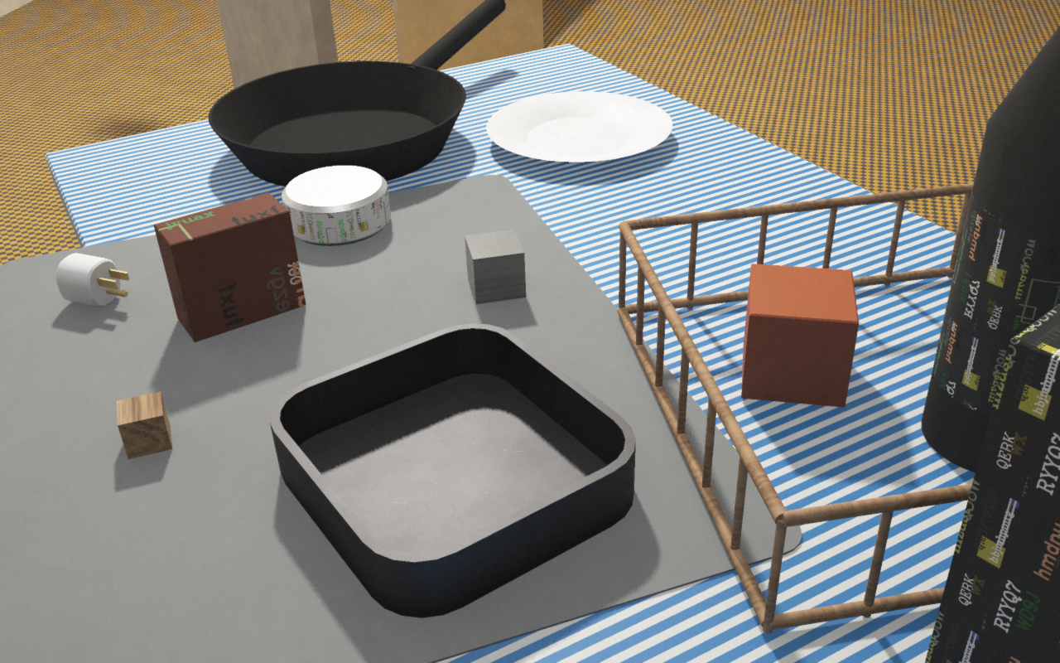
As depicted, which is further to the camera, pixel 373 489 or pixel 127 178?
pixel 127 178

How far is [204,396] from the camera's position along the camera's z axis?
25.79 inches

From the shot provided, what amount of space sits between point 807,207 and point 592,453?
23.9 centimetres

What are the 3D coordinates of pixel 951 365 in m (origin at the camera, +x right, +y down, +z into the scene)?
(0.229, 0.019, 0.558)

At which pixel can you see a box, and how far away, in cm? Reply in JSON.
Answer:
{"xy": [231, 265], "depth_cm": 69.7}

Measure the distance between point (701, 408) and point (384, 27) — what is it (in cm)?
314.9

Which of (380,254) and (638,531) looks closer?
(638,531)

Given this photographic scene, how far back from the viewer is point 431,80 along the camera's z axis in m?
1.037

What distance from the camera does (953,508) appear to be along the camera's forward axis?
0.550m

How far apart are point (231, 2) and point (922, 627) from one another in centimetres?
217.9

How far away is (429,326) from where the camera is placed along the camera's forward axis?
0.716 meters

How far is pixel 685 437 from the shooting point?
0.593 metres

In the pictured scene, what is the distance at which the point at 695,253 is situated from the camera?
700mm

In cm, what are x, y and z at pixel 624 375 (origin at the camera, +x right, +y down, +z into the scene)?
(6.1, 2.8, 65.9)

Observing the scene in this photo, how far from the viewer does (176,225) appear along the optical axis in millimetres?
690

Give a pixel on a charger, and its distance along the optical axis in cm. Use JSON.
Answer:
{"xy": [89, 280], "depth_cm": 73.2}

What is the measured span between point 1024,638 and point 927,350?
12.49 inches

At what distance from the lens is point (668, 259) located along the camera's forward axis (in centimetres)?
78.7

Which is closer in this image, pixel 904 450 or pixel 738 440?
pixel 738 440
